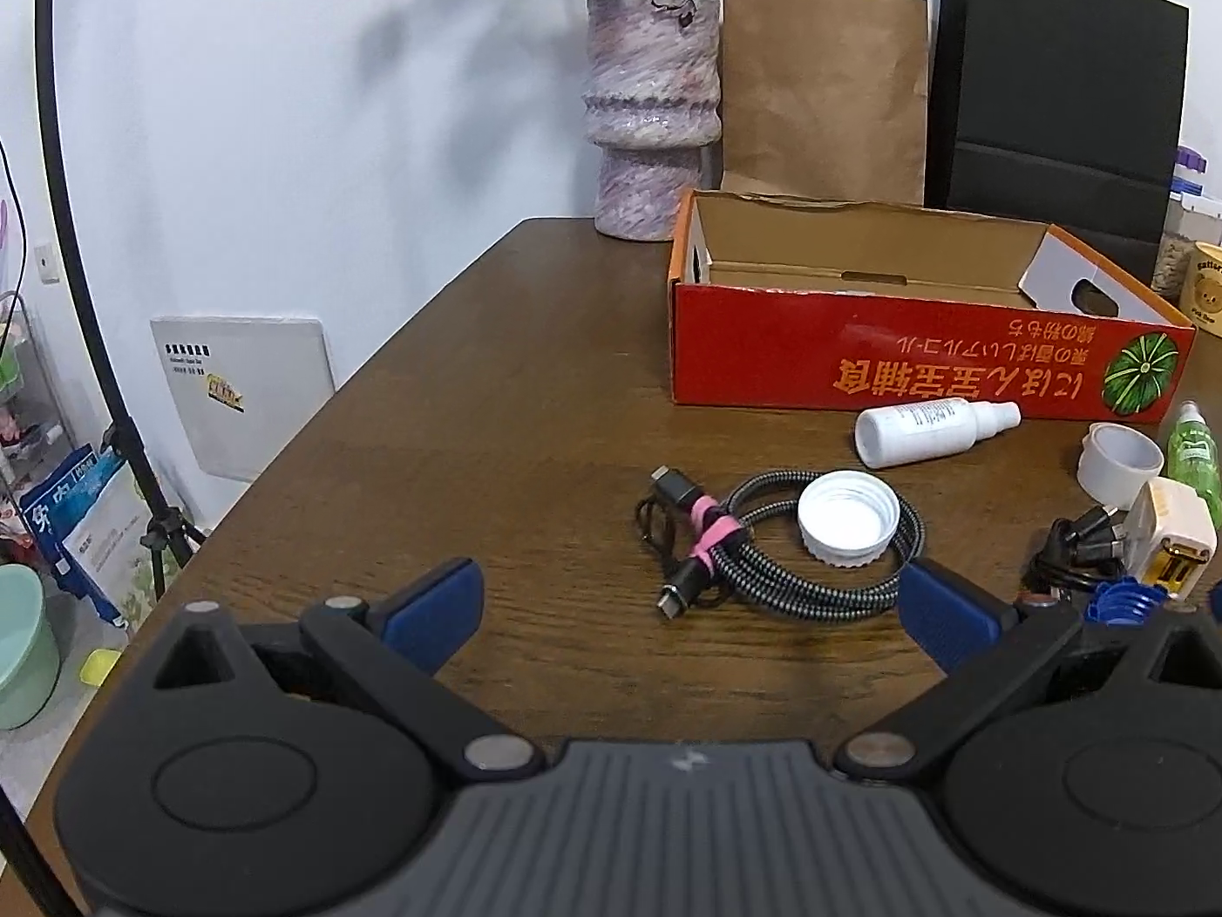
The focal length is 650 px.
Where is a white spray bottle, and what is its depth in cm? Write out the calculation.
Pixel: (936, 429)
Endpoints: (933, 400), (941, 457)
Apparent size = √((941 - 933)² + (457 - 400)²) = 58 px
Real size ≈ 2.8 cm
Depth = focal length · real size / apparent size = 650 · 2.8 / 58 = 31.4 cm
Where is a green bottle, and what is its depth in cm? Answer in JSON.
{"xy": [1195, 453], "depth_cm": 26.7}
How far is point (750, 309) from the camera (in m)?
0.32
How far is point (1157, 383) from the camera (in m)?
0.33
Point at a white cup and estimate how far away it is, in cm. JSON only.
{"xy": [1119, 462], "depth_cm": 27.0}
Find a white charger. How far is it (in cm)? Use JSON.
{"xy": [1171, 536], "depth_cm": 20.5}
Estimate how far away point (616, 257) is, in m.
0.57
